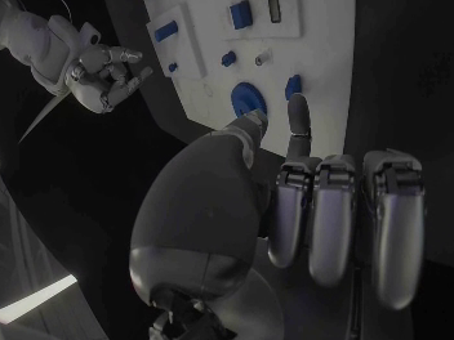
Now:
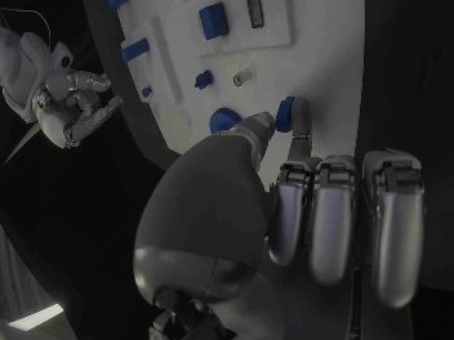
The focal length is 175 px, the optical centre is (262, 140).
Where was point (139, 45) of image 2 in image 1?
[169, 27]
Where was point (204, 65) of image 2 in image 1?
[229, 47]
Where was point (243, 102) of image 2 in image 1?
[261, 78]
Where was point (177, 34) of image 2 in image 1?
[205, 19]
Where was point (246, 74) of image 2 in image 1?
[265, 56]
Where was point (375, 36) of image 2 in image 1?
[364, 35]
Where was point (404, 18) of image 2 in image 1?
[386, 23]
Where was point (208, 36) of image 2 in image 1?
[236, 26]
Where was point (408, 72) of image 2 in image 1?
[389, 63]
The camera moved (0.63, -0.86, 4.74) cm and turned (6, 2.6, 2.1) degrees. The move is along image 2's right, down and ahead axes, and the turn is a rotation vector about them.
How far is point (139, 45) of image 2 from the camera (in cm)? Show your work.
Same point in image 1: (169, 27)
Lens distortion: too large to triangulate
Depth ~ 19.0 cm
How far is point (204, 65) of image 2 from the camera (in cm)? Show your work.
Same point in image 1: (229, 47)
Lens distortion: too large to triangulate
Depth ~ 18.4 cm
